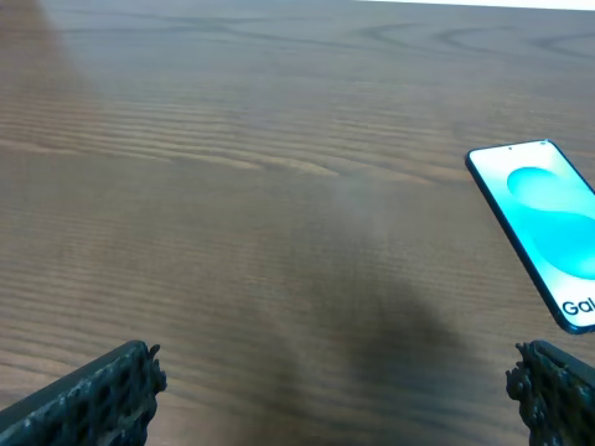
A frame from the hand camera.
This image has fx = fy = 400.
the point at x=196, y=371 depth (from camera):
22.1cm
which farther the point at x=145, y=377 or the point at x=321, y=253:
the point at x=321, y=253
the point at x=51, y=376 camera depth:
22.7cm
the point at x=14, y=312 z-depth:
25.6cm
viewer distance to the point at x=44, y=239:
29.3cm
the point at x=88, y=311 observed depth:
25.2cm
